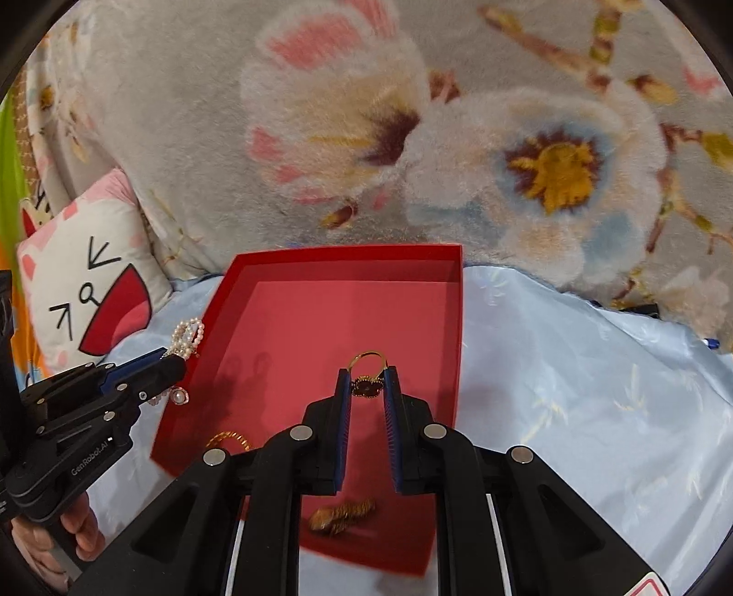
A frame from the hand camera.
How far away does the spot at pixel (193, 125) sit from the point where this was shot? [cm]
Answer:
around 20 centimetres
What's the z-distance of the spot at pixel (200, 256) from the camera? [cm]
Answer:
around 41 centimetres
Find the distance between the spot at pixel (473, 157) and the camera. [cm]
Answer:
around 17 centimetres
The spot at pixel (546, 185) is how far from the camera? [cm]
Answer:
around 16 centimetres
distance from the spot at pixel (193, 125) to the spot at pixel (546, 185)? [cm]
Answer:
around 32 centimetres
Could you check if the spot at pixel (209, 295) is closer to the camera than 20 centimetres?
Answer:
nope
